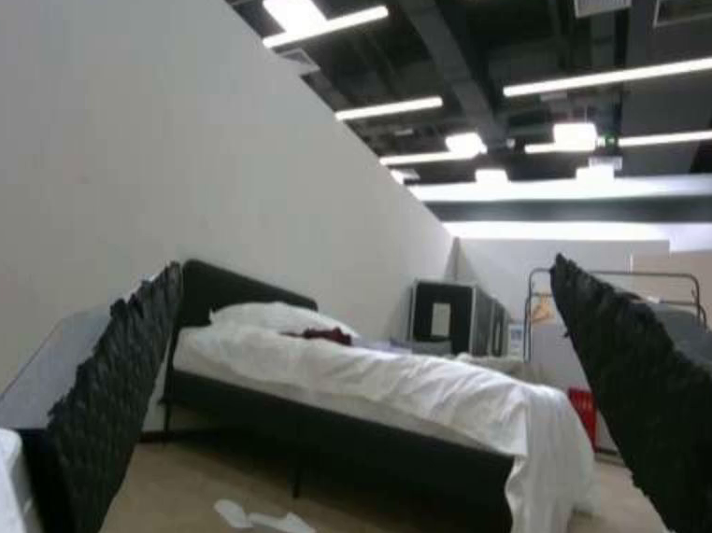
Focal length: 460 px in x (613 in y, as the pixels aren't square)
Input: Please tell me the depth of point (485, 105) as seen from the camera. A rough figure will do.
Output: 616 centimetres
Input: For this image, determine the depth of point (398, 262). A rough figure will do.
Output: 487 centimetres
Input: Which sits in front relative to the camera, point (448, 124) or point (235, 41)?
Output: point (235, 41)
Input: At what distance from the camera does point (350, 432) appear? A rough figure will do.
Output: 185 centimetres
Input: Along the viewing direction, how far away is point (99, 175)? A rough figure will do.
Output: 207 centimetres
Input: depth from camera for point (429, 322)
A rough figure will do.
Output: 491 centimetres
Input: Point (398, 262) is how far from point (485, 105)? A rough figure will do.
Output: 240 centimetres
